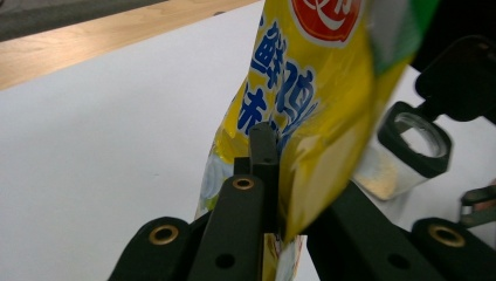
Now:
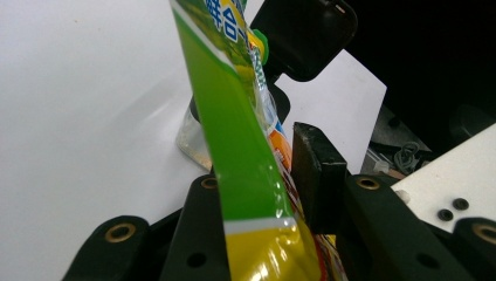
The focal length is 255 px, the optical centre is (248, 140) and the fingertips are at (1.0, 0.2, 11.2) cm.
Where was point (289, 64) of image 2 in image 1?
[450, 108]
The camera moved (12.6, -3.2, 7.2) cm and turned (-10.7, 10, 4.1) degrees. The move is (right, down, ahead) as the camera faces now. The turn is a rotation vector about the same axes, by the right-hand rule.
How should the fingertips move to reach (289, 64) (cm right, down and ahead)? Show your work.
Same point in image 1: (450, 108)
Lens distortion: small
Without the rotation = (450, 108) rotated by (10.7, -10, -4.1) degrees = (388, 52)
Shift in x = 388 − 289 = 99 px
Pixels from centre = 388 − 248 = 140 px
Depth = (focal length × move right − pixels from centre × move ahead) ÷ shift = (255 × 12.6 − 140 × 7.2) ÷ 99 = (3213 − 1008) ÷ 99 = 2205 ÷ 99 = 22.3 cm
Right of the camera = (x − centre x) × depth ÷ focal length = (289 − 248) × 22.3 ÷ 255 = 3.6 cm
Down from the camera = (y − centre y) × depth ÷ focal length = (64 − 140) × 22.3 ÷ 255 = -6.6 cm
Offset = (right, down, depth) − fingertips = (3.6, -6.6, 22.3) − (1.0, 0.2, 11.2) = (2.6, -6.8, 11.1) cm
Between the fingers? no
